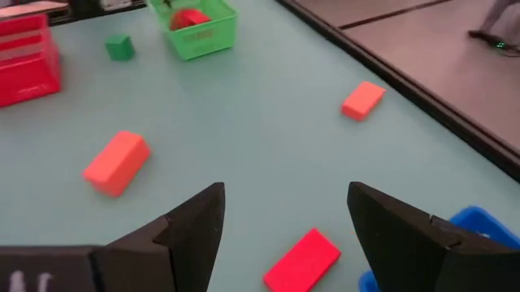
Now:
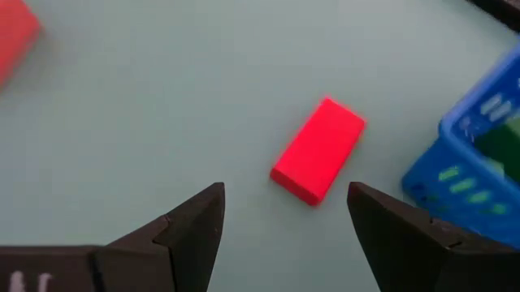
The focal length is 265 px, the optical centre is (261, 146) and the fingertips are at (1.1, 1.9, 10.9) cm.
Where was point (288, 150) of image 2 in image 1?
[278, 263]
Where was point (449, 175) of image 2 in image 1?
out of view
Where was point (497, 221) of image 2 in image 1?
out of view
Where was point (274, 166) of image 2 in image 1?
[264, 276]
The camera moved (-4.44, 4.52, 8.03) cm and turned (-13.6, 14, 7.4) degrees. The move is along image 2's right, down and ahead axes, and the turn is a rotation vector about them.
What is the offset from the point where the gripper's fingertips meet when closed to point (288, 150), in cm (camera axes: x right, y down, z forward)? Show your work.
Match in image 1: (278, 263)
Lens distortion: small
Without the rotation = (278, 263) rotated by (13.6, -14, -7.4) degrees = (224, 195)
Parallax in x = 224 − 288 = -64 px
Pixels from centre = 224 − 261 = -37 px
Depth = (focal length × move right − pixels from centre × move ahead) ÷ parallax = (265 × (-4.44) − (-37) × 8.03) ÷ (-64) = (-1176.6 − (-297.11)) ÷ (-64) = -879.49 ÷ (-64) = 13.7 cm
Right of the camera = (x − centre x) × depth ÷ focal length = (288 − 261) × 13.7 ÷ 265 = 1.4 cm
Down from the camera = (y − centre y) × depth ÷ focal length = (150 − 146) × 13.7 ÷ 265 = 0.2 cm
Offset = (right, down, depth) − fingertips = (1.4, 0.2, 13.7) − (1.1, 1.9, 10.9) = (0.3, -1.7, 2.8) cm
Would the fingertips close on that exact spot? no
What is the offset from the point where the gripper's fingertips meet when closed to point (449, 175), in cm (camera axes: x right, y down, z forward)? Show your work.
Match in image 1: out of view, so can't triangulate
Depth ≈ 11.3 cm
Right of the camera = (x − centre x) × depth ÷ focal length = (449 − 261) × 11.3 ÷ 265 = 8.0 cm
Down from the camera = (y − centre y) × depth ÷ focal length = (175 − 146) × 11.3 ÷ 265 = 1.2 cm
Offset = (right, down, depth) − fingertips = (8.0, 1.2, 11.3) − (1.1, 1.9, 10.9) = (6.9, -0.7, 0.4) cm
Would the fingertips close on that exact spot? no
